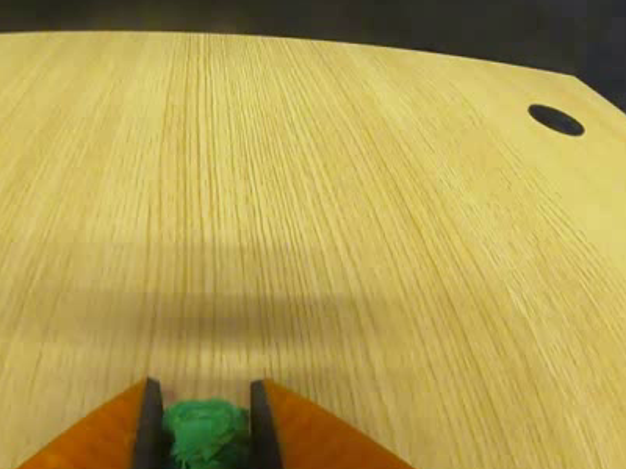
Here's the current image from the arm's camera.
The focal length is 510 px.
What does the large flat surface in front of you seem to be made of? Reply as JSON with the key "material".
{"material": "wood or wood-effect laminate"}
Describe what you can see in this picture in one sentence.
A gripper with orange fingers has something green between its tips, over a light wood-grain table with a dark oval spot near its far right corner.
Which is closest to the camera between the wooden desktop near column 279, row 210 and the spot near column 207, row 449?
the spot near column 207, row 449
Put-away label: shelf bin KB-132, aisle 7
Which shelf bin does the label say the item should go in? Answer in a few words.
Shelf bin KB-132
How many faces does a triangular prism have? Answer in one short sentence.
A triangular prism has five faces.
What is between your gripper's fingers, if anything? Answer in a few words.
a crumpled-looking green object
